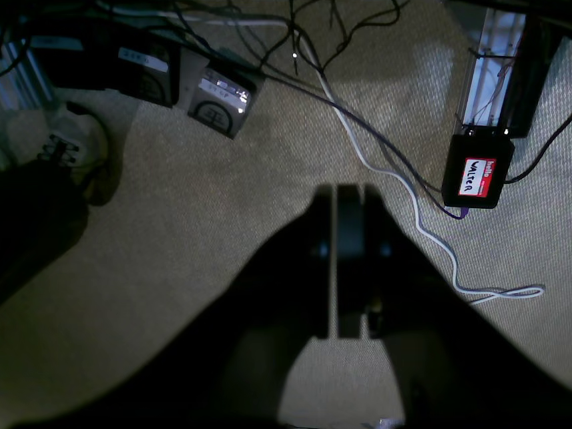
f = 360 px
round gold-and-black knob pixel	not visible
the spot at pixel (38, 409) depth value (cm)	173
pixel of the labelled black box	(477, 176)
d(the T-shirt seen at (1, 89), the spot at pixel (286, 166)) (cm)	not found
